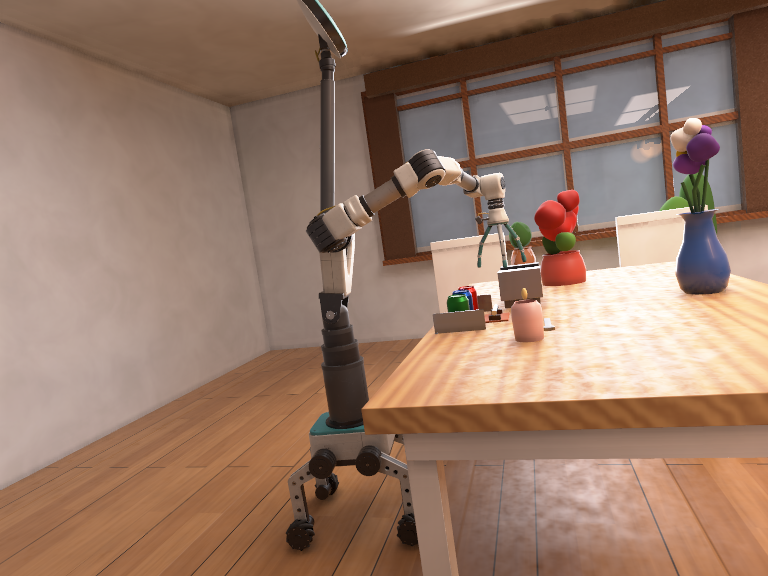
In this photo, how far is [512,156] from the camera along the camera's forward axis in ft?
14.96

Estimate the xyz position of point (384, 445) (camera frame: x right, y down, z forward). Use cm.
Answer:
(0.2, 57.3, 181.2)

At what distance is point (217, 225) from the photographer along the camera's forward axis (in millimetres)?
4937

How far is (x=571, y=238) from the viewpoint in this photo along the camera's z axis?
6.660 feet

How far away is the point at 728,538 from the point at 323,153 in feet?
5.98

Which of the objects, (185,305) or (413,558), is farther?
(185,305)

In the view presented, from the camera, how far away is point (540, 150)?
14.721 feet

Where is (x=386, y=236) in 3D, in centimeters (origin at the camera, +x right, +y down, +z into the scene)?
(2.5, -51.1, 494.5)

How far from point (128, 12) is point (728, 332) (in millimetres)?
3628

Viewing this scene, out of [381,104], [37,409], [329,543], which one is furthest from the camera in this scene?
[381,104]

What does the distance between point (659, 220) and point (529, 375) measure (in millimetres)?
2323

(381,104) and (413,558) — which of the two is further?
(381,104)

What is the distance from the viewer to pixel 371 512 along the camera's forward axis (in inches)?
78.25

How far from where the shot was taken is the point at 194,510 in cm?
221.0

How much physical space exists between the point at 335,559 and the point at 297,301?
3.90m

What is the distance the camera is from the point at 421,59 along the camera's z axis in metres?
4.75

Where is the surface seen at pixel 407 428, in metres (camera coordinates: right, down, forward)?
(0.042, 0.251, 0.891)

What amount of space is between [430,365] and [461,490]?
3.773ft

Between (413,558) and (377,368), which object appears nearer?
(413,558)

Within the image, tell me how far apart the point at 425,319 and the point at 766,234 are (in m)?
3.04

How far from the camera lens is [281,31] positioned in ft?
12.20

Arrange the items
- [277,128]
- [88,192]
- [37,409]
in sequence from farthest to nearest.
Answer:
[277,128] > [88,192] > [37,409]

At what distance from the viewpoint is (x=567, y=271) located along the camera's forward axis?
2.06 meters
